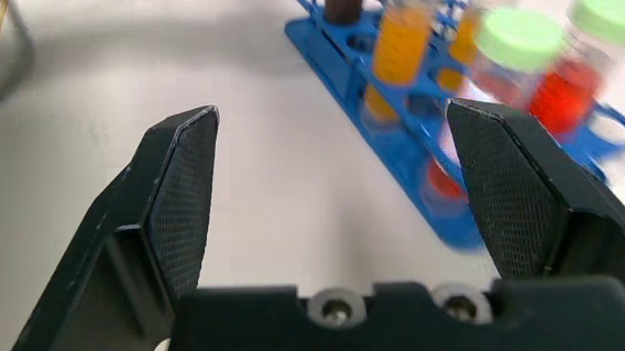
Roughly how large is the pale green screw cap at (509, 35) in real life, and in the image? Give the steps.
Physical size ~ 3.0 cm
Edge pixels: (482, 27), (559, 52)
Apparent size = sqrt((559 - 482)**2 + (52 - 27)**2) = 81 px
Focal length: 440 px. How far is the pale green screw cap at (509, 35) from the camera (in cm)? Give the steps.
Depth = focal length * physical size / apparent size = 440 * 3.0 / 81 = 16.3 cm
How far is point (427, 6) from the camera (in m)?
0.227
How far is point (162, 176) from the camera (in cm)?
6.9
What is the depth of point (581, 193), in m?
0.064
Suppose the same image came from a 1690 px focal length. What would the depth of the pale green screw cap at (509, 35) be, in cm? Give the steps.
Depth = focal length * physical size / apparent size = 1690 * 3.0 / 81 = 62.6 cm
